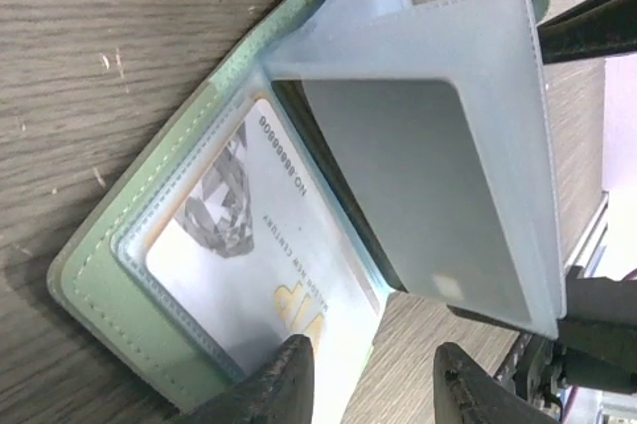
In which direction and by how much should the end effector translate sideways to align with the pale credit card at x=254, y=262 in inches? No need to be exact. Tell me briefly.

I'd say 1 in left.

